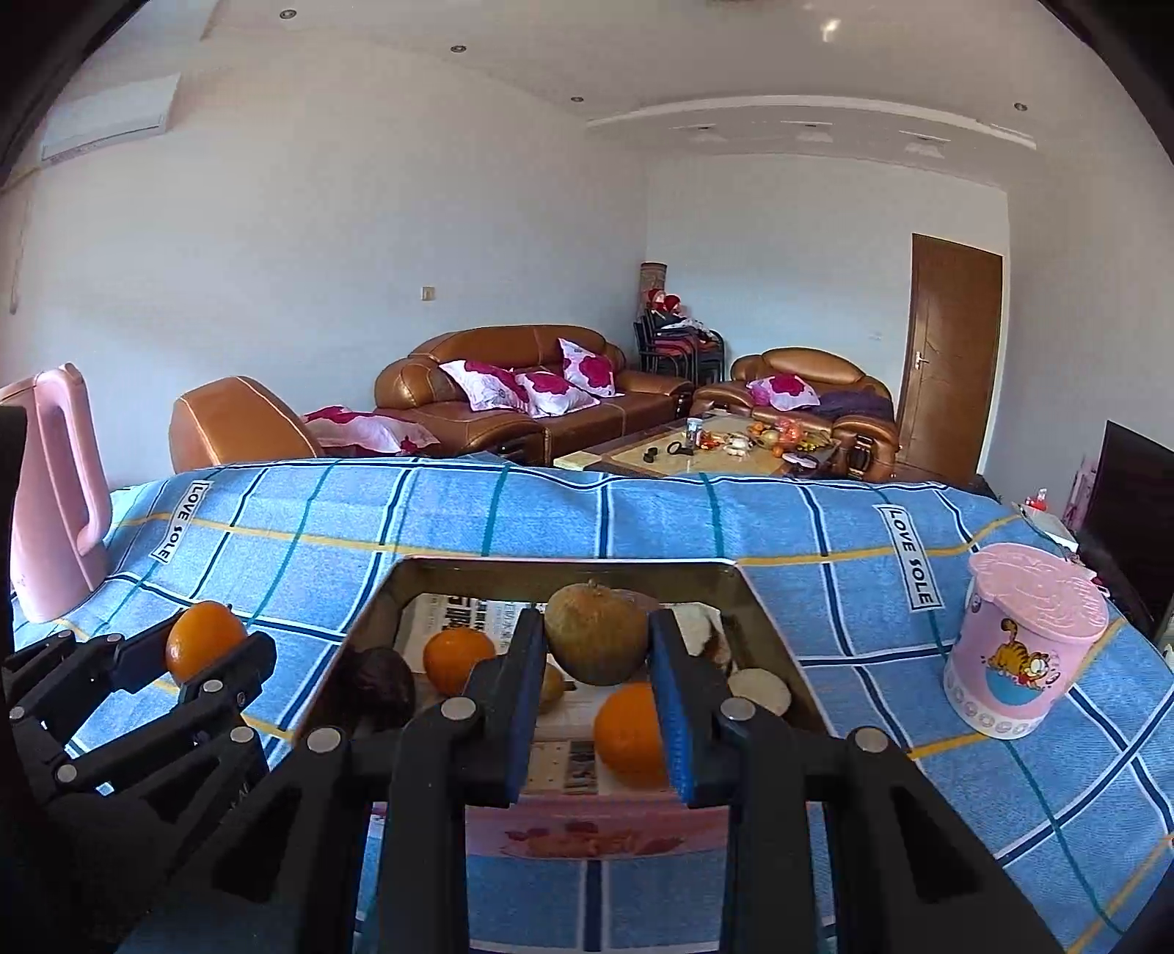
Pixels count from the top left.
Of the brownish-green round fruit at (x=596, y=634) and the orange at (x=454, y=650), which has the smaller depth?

the brownish-green round fruit

